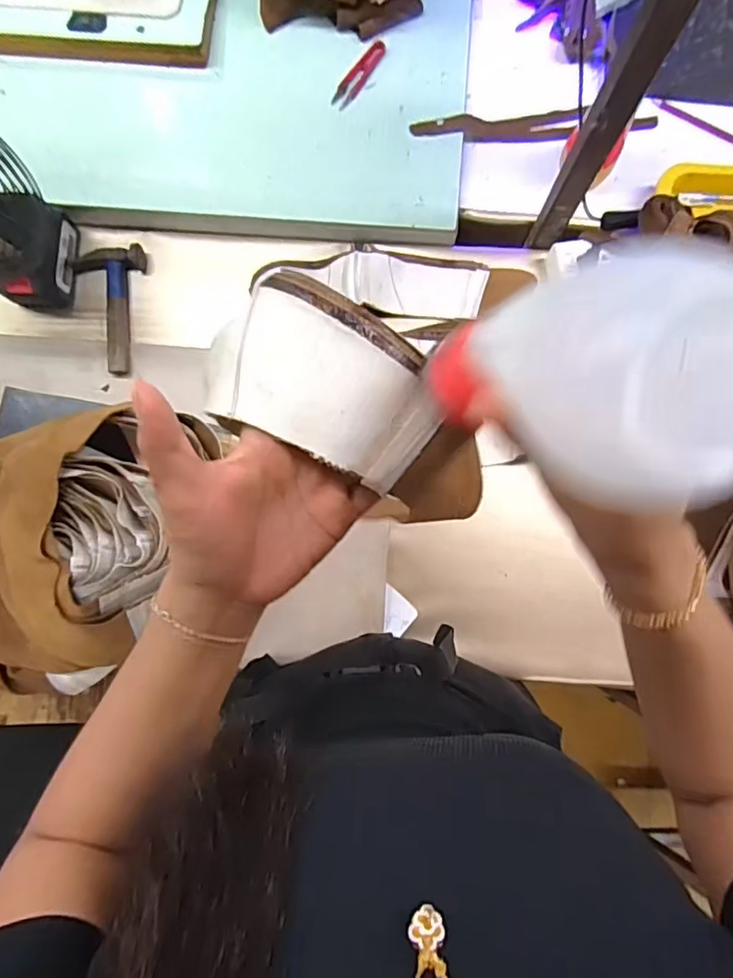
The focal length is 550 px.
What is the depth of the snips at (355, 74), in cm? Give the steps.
Edges: (383, 41), (333, 105)
Real span across the view ~ 10.3 cm
Span in the image = sqrt((383 - 333)**2 + (105 - 41)**2) = 81 px
Distance from the camera = focal length * real span / span in the image = 550 * 10.3 / 81 = 69.9 cm
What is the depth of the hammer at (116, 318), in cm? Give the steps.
Edges: (84, 253), (128, 376)
Real span across the view ~ 16.2 cm
Span in the image = sqrt((128 - 84)**2 + (376 - 253)**2) = 131 px
Distance from the camera = focal length * real span / span in the image = 550 * 16.2 / 131 = 68.0 cm
